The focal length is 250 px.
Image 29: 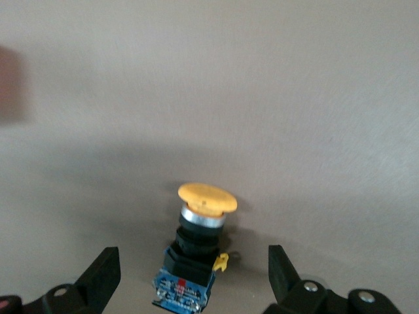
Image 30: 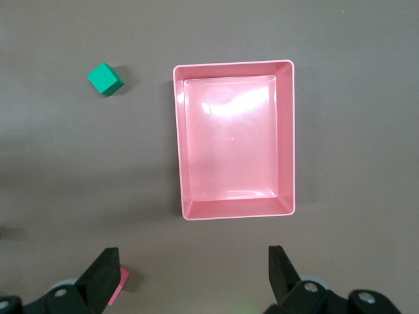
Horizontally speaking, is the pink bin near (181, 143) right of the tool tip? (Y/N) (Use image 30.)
N
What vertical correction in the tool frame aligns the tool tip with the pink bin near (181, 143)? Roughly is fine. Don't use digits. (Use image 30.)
up five centimetres
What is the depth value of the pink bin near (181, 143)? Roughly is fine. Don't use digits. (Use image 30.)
fifty-four centimetres
